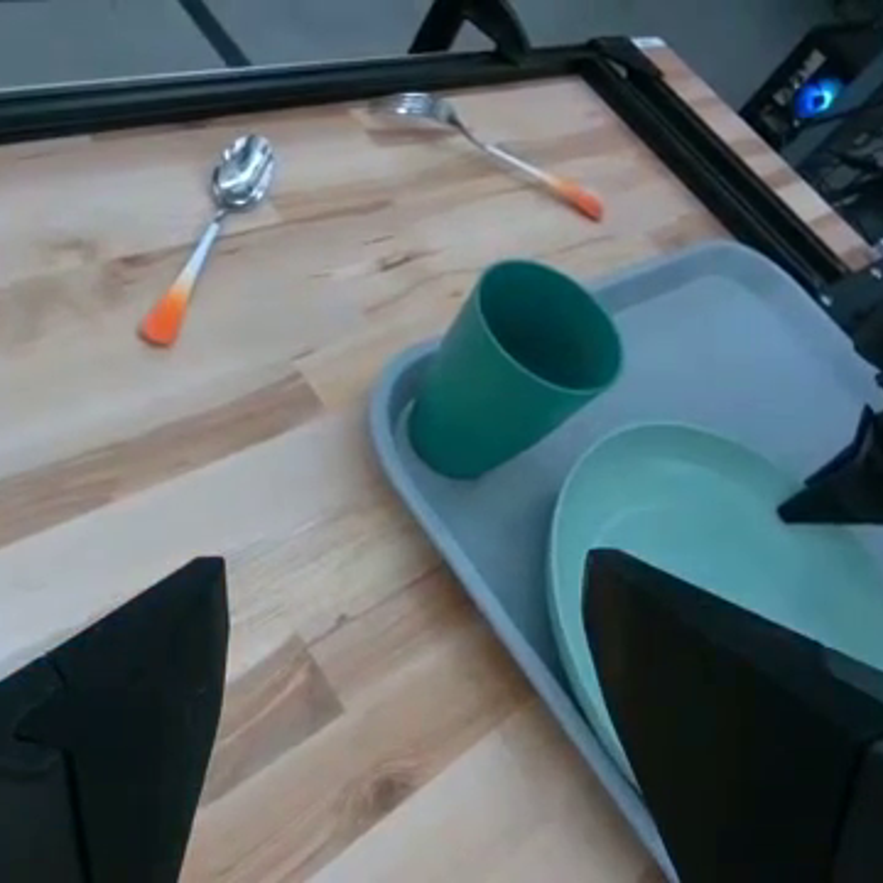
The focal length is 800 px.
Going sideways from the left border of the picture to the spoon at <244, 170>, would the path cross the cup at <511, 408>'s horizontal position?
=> No.
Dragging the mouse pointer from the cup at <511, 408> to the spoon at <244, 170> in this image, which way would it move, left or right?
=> Left.
